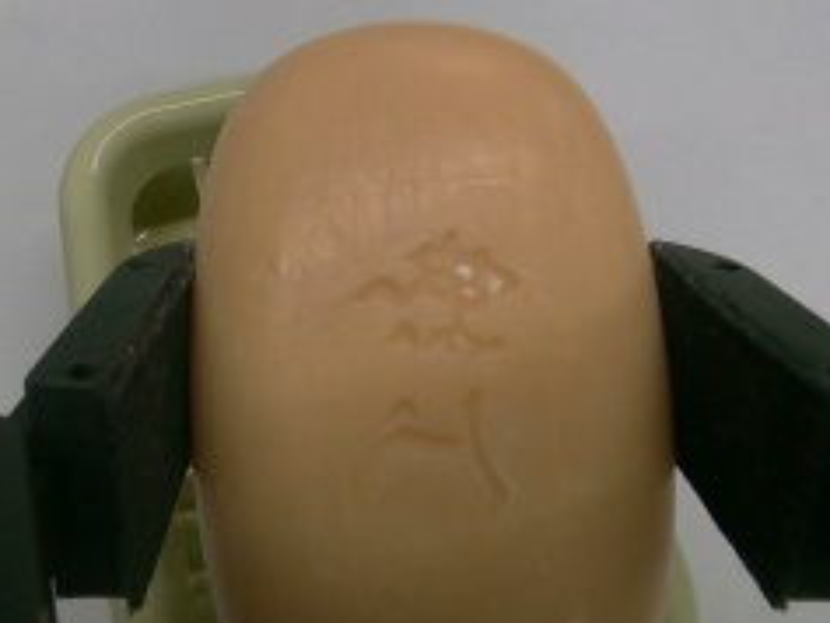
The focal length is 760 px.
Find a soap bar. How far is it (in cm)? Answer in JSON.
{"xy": [432, 442], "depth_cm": 7.5}
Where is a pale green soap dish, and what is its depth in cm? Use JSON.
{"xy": [138, 159], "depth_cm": 14.3}
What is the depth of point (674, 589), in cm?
10.7
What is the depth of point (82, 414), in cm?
6.6
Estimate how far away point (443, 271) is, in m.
0.078
